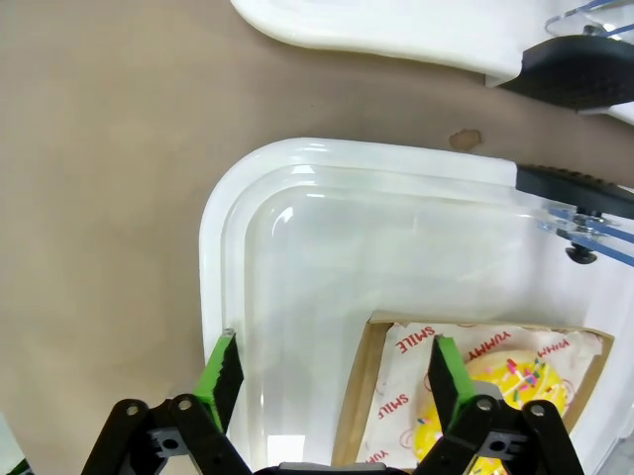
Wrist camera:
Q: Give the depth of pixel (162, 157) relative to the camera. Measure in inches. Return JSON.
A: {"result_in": 6}
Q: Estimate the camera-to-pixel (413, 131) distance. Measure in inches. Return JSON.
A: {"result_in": 6}
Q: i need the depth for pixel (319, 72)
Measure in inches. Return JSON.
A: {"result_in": 6}
